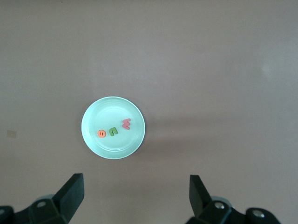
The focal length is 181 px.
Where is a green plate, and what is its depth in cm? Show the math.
Position in the image: (107, 146)
Endpoints: (81, 128), (145, 128)
Size in pixels = 145 - 81 = 64 px
Real size: about 20.0 cm
Depth = focal length * real size / size in pixels = 181 * 20.0 / 64 = 56.6 cm
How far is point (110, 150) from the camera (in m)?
0.582
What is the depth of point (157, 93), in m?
0.575
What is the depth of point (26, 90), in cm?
56.9
